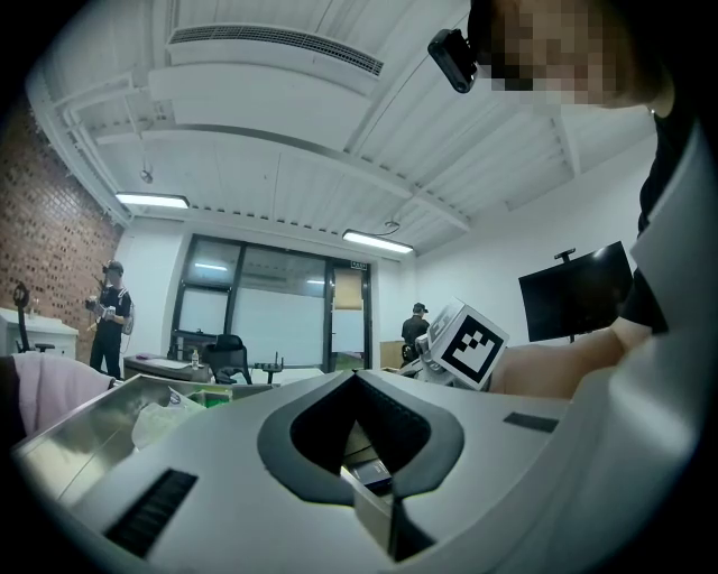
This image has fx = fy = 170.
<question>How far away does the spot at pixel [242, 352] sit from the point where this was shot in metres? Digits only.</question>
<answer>1.69</answer>
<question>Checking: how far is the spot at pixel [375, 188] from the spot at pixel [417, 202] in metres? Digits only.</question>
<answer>0.61</answer>
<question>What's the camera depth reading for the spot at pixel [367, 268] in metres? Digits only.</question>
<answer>3.89</answer>
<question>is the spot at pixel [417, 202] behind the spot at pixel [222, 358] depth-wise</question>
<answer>Yes.</answer>
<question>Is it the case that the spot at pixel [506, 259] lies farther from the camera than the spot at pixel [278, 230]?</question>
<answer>No.</answer>
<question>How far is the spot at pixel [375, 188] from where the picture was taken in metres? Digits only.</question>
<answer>2.08</answer>
